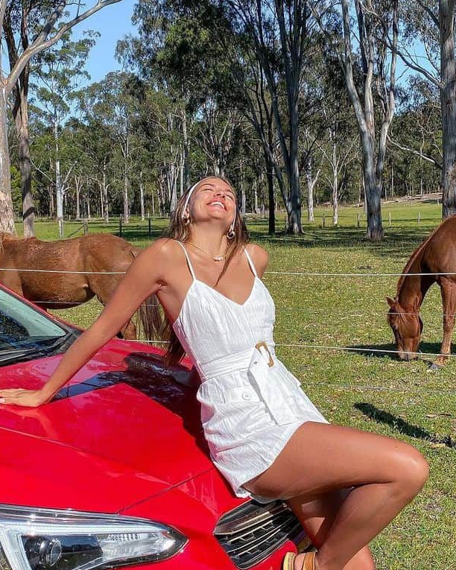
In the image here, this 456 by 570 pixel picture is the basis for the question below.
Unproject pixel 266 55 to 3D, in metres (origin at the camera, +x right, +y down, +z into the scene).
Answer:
(1.71, -10.25, 32.12)

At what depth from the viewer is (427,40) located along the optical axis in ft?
118

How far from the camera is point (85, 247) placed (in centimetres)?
880

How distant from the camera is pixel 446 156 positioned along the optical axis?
20349mm

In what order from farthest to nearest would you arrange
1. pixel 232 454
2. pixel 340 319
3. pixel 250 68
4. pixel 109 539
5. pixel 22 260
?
pixel 250 68 > pixel 340 319 > pixel 22 260 > pixel 232 454 > pixel 109 539

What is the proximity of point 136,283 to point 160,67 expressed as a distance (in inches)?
1334

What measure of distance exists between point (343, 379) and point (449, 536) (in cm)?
350

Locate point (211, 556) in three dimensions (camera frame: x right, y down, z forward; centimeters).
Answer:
(-5, 77, 201)

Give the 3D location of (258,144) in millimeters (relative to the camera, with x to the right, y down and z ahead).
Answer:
(2130, -9692, 49667)

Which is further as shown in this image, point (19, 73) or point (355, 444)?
point (19, 73)

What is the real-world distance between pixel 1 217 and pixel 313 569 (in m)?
17.8

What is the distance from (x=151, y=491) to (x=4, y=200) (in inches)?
703

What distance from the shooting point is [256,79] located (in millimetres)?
34060

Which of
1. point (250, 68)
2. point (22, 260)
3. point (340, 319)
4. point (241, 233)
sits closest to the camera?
point (241, 233)

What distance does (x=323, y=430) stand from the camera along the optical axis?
2227 mm

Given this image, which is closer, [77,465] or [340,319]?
[77,465]

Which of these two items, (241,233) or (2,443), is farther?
(241,233)

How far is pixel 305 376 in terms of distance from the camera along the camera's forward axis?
7.43 metres

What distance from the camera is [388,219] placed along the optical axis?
2039 inches

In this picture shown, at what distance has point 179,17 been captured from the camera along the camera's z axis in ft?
104

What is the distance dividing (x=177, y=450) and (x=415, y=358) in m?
6.30

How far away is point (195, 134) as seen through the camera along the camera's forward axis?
48.9m

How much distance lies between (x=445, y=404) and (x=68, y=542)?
201 inches
